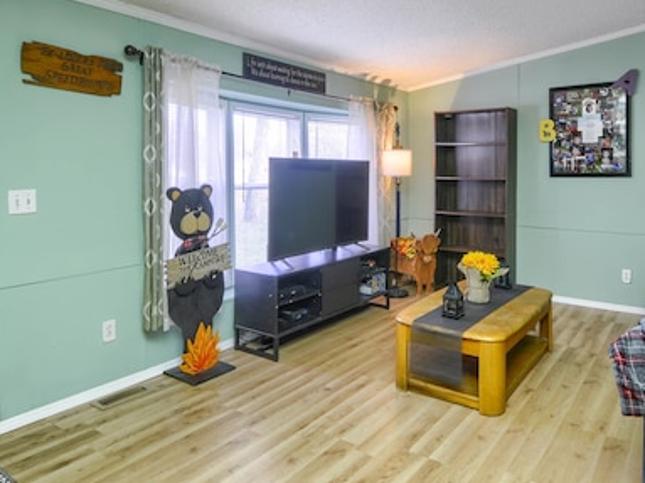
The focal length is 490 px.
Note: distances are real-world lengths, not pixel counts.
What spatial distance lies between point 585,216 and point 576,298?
2.52ft

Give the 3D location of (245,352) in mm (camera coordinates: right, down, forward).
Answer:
(-507, 751, 3526)

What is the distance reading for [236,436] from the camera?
2.46 meters

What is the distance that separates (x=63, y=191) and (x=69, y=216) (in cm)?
14

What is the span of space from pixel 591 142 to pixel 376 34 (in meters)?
2.15

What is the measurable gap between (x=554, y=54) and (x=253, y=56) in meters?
2.70

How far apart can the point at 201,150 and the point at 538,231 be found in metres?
3.11

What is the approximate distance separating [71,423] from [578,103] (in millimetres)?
4301

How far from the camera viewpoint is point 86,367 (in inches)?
115

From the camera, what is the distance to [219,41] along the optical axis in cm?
336

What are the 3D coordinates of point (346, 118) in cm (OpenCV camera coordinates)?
(24, -117, 458)

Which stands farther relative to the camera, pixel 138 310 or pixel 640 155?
pixel 640 155

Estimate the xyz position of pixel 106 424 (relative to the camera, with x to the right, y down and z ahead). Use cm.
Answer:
(-104, 89, 266)

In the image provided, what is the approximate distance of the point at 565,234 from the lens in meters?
4.27

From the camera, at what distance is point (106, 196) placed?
114 inches

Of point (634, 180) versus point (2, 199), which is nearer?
point (2, 199)

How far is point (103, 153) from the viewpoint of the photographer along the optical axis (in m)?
2.86

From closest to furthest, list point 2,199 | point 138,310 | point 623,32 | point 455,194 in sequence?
point 2,199 < point 138,310 < point 623,32 < point 455,194

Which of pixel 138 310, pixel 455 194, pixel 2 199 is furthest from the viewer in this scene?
pixel 455 194

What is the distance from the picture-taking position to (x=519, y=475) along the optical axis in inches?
78.7

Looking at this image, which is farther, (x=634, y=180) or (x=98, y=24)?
(x=634, y=180)

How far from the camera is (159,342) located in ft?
10.6

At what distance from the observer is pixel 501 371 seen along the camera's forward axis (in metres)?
2.44
